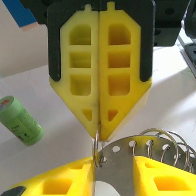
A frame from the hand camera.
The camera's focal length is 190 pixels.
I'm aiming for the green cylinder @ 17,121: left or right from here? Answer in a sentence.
From the hand's current position, the green cylinder @ 17,121 is to the left.

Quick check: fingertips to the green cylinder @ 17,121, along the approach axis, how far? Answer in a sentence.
Moving straight along its axis, the tool tip reaches the level of the green cylinder @ 17,121 after 23.6 cm.

